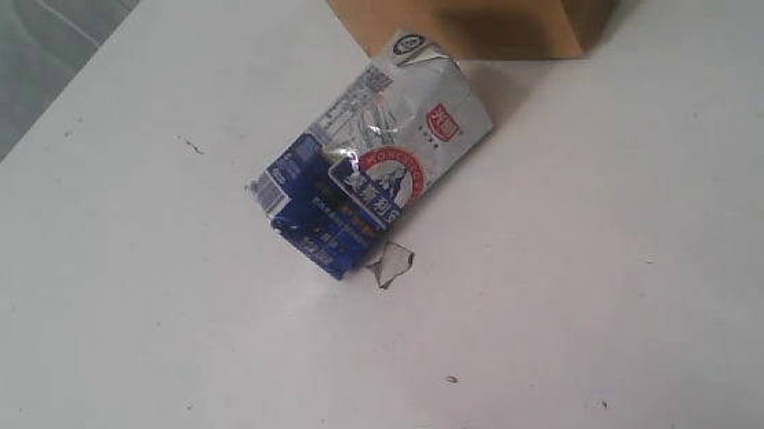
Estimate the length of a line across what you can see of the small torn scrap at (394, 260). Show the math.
True size ≈ 1.8 cm
Edges: (376, 278), (407, 248)
Size in the image = sqrt((407 - 376)^2 + (278 - 248)^2) = 43 px
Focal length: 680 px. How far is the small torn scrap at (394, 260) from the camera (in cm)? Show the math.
Depth = focal length * true size / size in the image = 680 * 1.8 / 43 = 28.5 cm
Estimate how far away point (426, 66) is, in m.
0.267
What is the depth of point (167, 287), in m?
0.367
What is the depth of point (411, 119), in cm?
26.4
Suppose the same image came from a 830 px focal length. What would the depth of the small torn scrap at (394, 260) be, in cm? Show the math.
Depth = focal length * true size / size in the image = 830 * 1.8 / 43 = 34.7 cm
